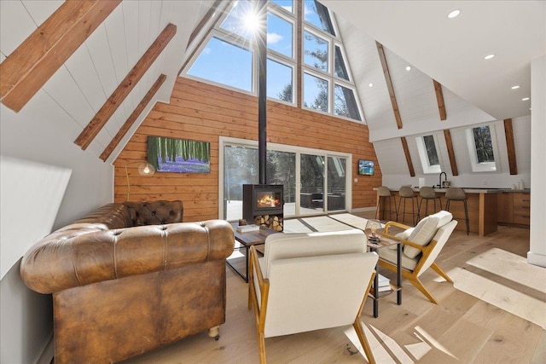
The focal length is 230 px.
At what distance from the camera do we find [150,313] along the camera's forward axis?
51.8 inches

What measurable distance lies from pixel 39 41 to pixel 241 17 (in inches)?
206

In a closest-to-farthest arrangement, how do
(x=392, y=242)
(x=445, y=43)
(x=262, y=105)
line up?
(x=392, y=242), (x=445, y=43), (x=262, y=105)

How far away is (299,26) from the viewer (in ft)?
21.1

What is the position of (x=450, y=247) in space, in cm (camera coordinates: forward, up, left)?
(380, -110, -295)

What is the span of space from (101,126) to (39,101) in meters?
1.11

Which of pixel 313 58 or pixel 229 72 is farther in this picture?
pixel 313 58

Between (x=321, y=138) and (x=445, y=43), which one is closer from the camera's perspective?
(x=445, y=43)

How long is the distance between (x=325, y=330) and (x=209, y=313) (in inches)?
35.5

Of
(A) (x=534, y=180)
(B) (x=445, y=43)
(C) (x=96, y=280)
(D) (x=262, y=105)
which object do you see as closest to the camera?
(C) (x=96, y=280)

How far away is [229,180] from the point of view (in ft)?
17.2

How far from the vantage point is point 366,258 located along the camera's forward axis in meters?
1.34

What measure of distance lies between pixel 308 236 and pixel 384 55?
6.85m

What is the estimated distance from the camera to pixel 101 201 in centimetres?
316

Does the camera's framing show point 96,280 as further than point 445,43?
No

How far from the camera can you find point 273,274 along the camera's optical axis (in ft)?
4.03

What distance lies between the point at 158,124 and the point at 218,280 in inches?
153

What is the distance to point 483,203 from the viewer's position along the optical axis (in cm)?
461

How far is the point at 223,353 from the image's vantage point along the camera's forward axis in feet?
4.92

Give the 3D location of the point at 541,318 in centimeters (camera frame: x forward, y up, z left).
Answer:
(188, -112, -221)

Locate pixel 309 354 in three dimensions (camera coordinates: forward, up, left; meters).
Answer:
(1.50, -1.13, -0.24)

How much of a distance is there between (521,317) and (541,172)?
2215mm

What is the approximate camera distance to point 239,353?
4.93 ft
